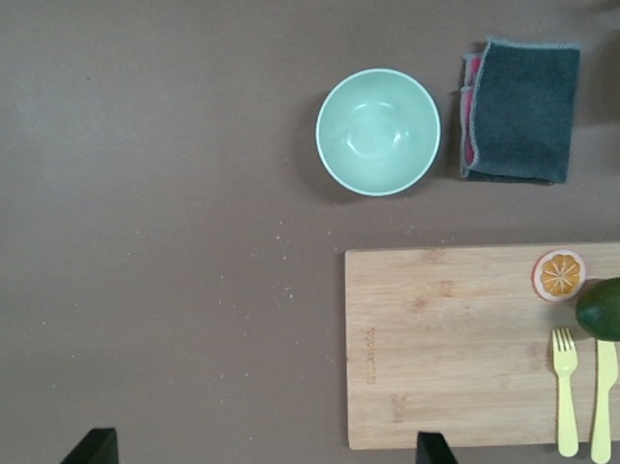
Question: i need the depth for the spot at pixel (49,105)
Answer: Looks like 0.548m.

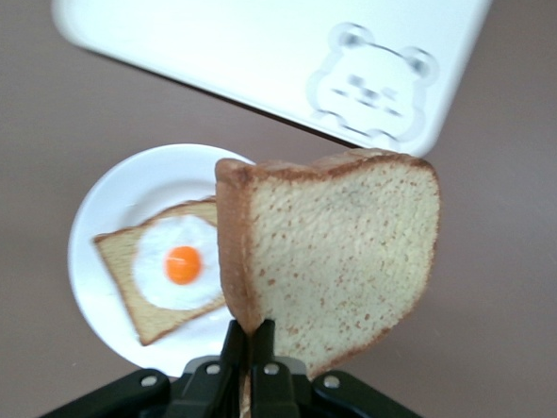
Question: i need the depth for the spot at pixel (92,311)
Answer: Looks like 0.348m.

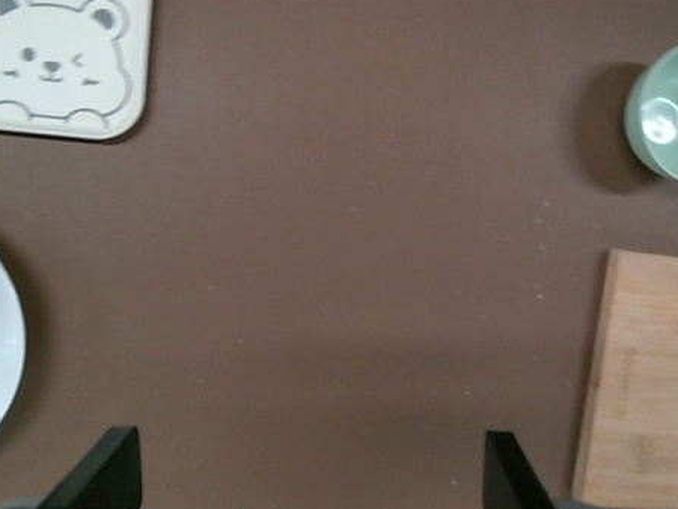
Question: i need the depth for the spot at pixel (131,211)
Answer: Looks like 0.473m.

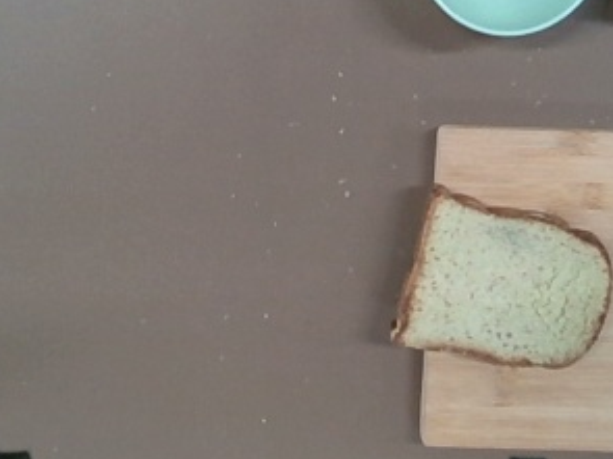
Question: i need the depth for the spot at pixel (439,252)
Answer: Looks like 0.551m.

